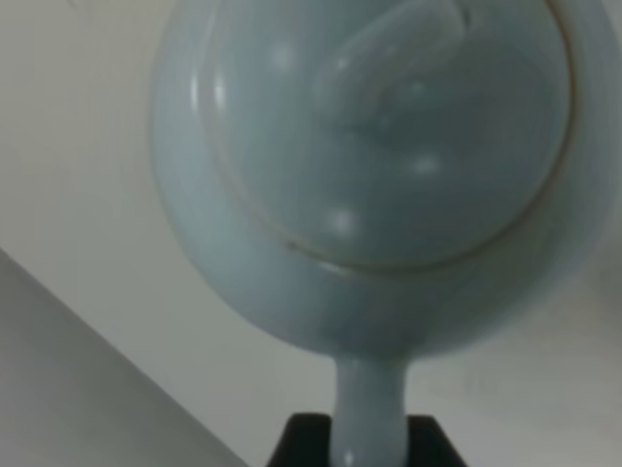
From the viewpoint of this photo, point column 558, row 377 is 259 mm away.
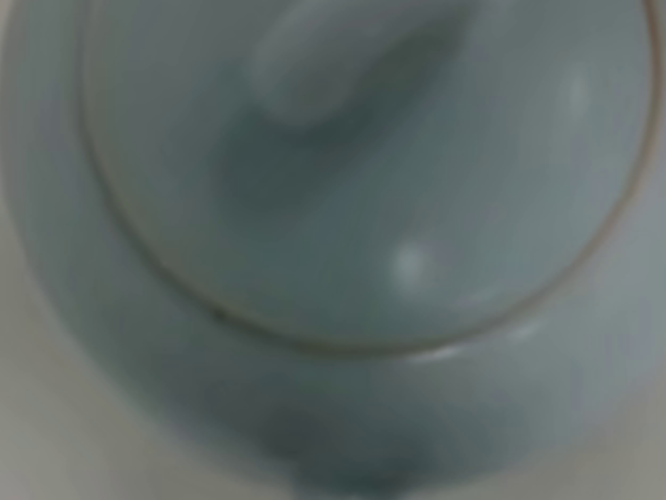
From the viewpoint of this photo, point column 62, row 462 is 293 mm away.
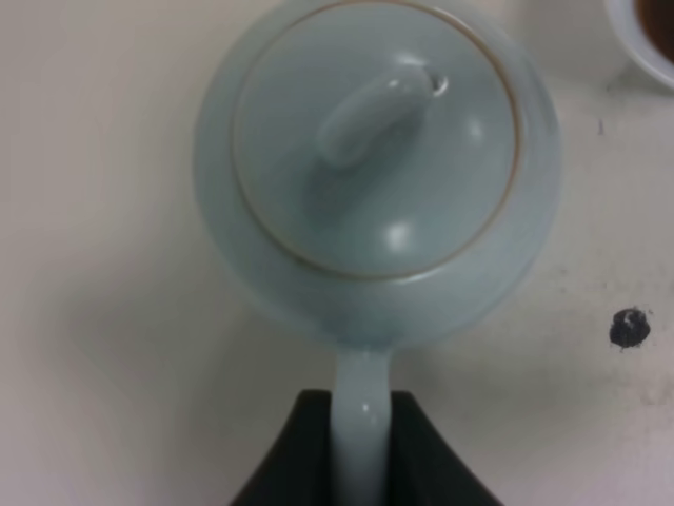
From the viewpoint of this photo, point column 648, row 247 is 172 mm away.
